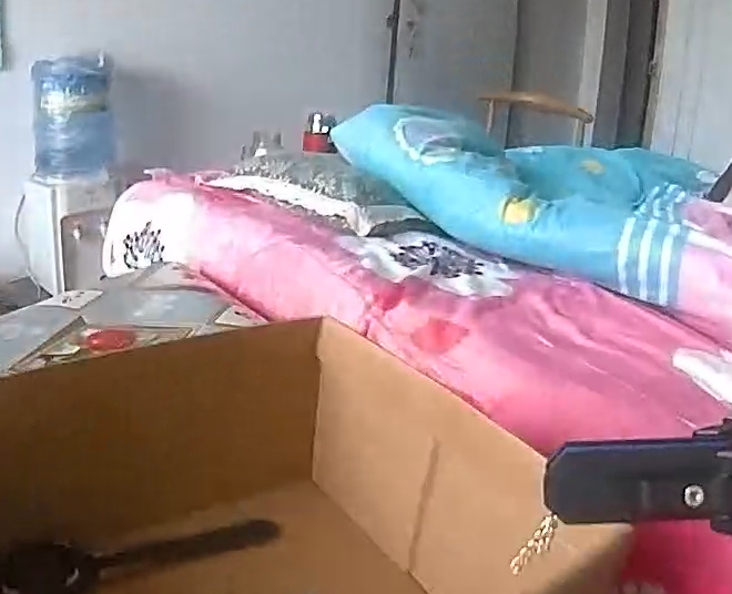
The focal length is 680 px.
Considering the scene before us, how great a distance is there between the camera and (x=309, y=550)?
36.1 cm

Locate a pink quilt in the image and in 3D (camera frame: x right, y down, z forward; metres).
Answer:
[545, 339], at (0.165, 0.034, 0.616)

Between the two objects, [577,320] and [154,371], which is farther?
[577,320]

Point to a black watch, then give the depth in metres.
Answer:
(46,577), 0.293 metres

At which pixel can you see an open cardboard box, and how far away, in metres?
(378, 428), 0.360 metres

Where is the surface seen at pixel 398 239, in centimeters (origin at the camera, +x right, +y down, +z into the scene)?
(4.2, -7.3, 86.3)

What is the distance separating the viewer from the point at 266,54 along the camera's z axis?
237.3 centimetres

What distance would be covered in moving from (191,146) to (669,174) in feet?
5.087

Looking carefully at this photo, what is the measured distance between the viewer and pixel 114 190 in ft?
6.597

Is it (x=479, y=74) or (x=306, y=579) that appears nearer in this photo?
(x=306, y=579)

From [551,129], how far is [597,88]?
505 millimetres

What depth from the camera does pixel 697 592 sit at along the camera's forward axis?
37.1 cm

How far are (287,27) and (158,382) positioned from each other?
2304mm

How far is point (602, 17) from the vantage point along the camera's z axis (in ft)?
10.358

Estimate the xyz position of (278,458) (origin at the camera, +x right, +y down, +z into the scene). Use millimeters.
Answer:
(-52, 97, 402)

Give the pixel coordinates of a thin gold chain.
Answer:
[534,544]

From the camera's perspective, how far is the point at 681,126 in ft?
8.483

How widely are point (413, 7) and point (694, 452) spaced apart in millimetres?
2800

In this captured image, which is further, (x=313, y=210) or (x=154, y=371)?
(x=313, y=210)

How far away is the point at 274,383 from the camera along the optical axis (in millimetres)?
383

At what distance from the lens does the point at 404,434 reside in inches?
13.50
